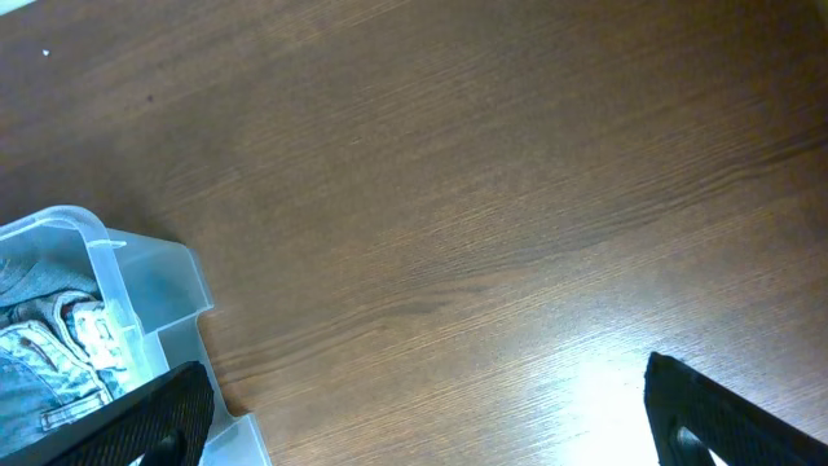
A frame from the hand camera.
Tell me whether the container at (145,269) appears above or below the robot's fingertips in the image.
above

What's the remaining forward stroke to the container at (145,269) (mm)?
185 mm

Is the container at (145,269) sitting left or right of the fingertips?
left

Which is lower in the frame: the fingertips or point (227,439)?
point (227,439)

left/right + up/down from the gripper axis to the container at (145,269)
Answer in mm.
190 mm left and 77 mm down

